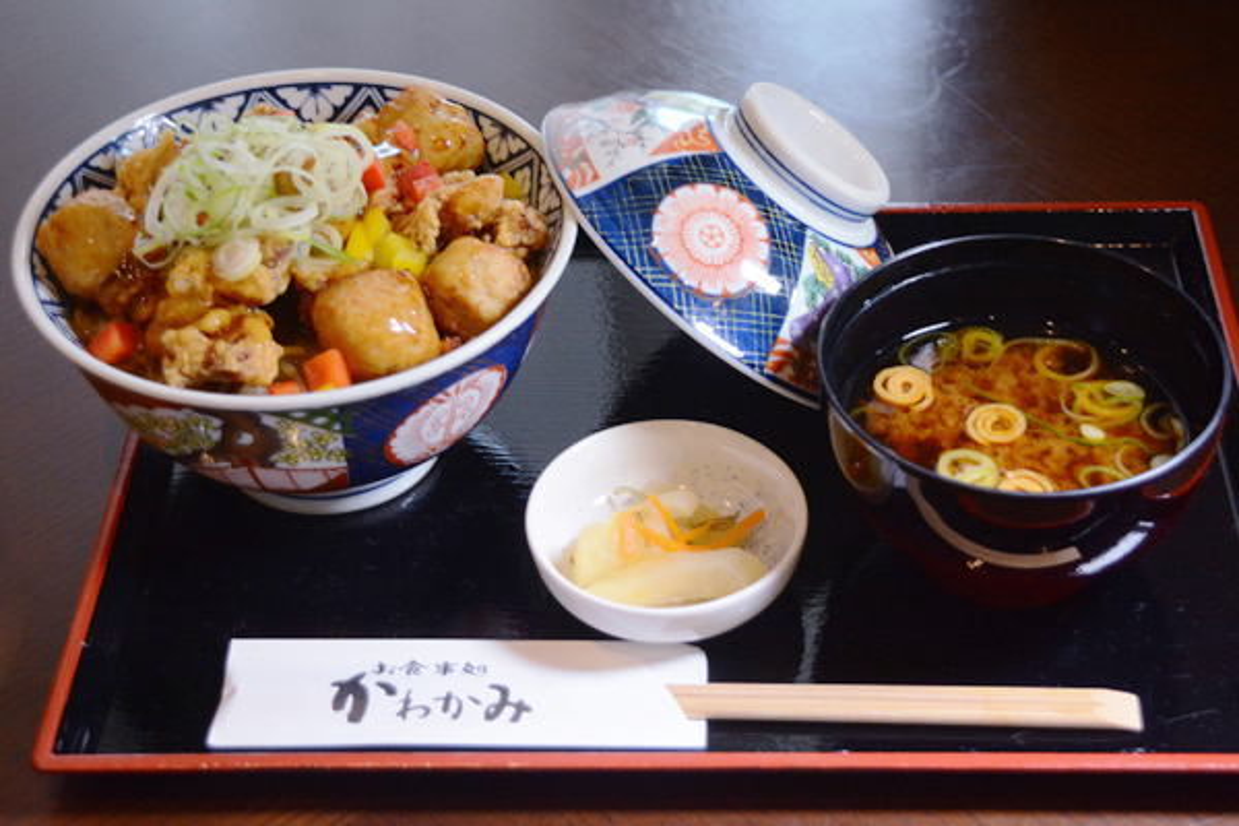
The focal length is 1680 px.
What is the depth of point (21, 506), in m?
0.478
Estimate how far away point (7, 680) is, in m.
0.434
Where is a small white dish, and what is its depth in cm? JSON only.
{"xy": [672, 465], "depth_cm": 47.0}
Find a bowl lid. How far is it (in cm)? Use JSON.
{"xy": [725, 215], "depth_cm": 47.3}
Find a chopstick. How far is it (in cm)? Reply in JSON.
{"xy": [915, 705], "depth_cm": 40.8}
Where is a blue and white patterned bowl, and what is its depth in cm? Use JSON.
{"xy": [343, 420], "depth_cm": 41.9}
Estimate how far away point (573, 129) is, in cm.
48.2
